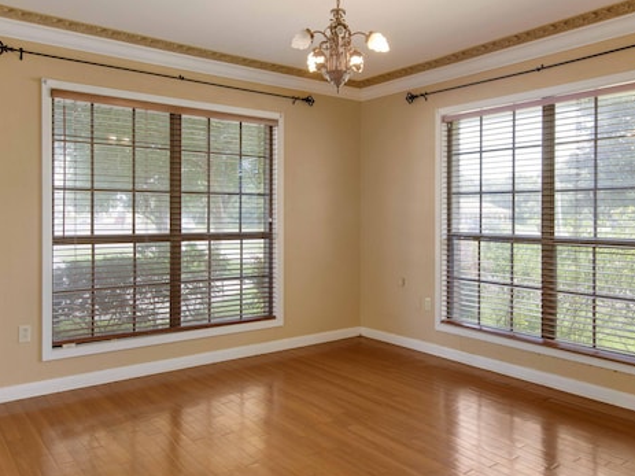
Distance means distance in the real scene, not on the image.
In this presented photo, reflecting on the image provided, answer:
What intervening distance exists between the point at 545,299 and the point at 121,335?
11.0ft

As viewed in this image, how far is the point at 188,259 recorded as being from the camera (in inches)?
181

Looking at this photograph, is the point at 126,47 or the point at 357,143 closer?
the point at 126,47

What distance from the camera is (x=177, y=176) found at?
4.49m

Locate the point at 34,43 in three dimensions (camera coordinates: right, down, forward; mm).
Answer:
(-2032, -1403, 3808)

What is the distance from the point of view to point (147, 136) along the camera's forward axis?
14.2ft

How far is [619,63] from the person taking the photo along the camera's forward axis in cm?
360

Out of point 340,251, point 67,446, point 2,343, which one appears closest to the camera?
point 67,446

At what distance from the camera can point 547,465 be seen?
284cm

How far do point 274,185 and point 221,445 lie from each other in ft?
8.65

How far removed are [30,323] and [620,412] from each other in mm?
4152

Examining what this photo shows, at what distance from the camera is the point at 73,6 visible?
3475mm

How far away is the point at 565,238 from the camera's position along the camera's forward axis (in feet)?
13.1

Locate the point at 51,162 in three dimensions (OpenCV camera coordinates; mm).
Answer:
(-1943, -553, 3888)

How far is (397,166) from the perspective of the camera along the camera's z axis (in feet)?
17.5

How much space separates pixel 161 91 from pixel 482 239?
118 inches

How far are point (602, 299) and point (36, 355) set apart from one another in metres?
4.10

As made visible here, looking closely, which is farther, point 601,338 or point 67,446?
point 601,338

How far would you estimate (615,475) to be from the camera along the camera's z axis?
273cm

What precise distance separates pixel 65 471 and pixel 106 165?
2238 mm

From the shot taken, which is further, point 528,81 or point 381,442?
point 528,81

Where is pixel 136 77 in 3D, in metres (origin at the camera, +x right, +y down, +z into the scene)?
(-1.46, -1.29, 4.25)

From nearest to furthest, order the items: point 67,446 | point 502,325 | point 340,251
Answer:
point 67,446 → point 502,325 → point 340,251
